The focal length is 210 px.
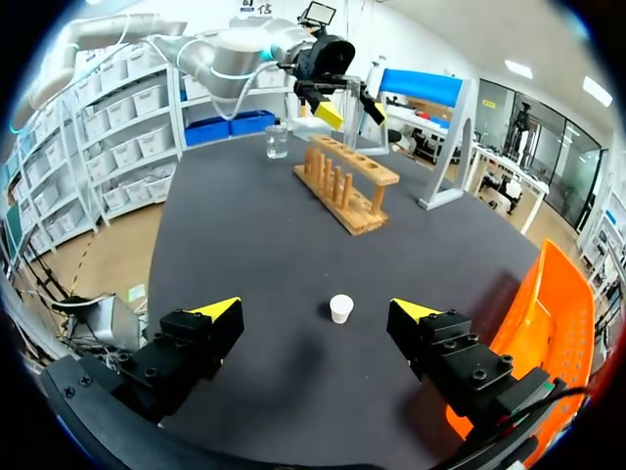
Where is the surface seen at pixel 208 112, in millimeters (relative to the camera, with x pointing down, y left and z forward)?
(-1309, 1219, 1822)

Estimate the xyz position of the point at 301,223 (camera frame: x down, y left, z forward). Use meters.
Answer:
(-0.008, 0.024, 0.314)

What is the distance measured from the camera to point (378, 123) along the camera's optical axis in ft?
0.979

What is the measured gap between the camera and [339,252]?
27.0 cm

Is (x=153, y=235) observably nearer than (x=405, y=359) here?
No

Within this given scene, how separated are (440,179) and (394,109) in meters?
2.201

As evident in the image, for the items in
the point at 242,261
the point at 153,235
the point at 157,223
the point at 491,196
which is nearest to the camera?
the point at 242,261

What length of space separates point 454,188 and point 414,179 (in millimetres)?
107

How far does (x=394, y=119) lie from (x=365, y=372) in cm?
338.8

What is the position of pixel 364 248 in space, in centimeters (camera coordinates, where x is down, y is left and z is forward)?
(2.7, -6.4, 27.6)

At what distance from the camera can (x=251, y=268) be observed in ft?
0.797

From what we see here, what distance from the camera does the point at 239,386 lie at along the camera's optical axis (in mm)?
133

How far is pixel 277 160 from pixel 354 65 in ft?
8.765

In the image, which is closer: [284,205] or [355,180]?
[284,205]

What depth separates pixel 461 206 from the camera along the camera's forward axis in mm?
382

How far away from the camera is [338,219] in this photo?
0.320 meters

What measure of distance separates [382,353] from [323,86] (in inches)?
14.59

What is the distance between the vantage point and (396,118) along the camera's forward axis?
6.485 feet

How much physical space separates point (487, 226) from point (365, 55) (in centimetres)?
300.9

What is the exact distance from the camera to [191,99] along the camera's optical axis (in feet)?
4.128

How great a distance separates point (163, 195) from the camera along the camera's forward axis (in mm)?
1529

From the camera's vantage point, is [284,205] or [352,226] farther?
[284,205]

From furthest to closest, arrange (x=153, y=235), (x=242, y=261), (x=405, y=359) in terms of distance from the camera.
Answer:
(x=153, y=235), (x=242, y=261), (x=405, y=359)
